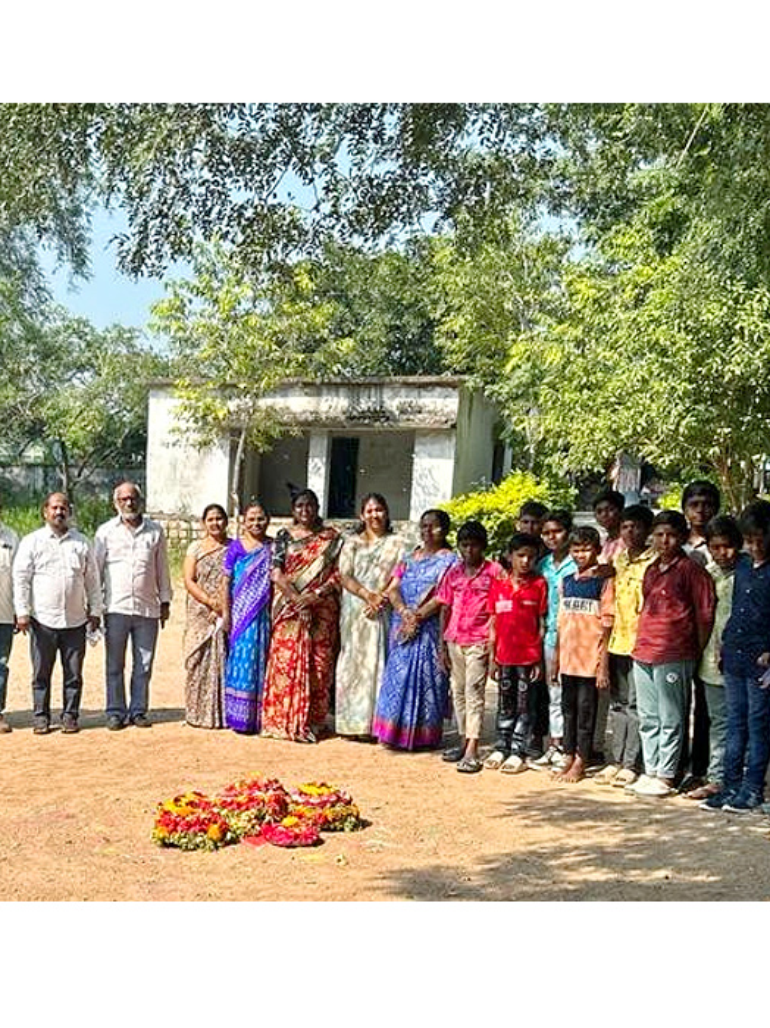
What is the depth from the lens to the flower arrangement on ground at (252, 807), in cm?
510.2
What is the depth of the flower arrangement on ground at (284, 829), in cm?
492.2
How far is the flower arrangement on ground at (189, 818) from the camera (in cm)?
489.1
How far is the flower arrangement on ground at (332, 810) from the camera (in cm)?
515.6
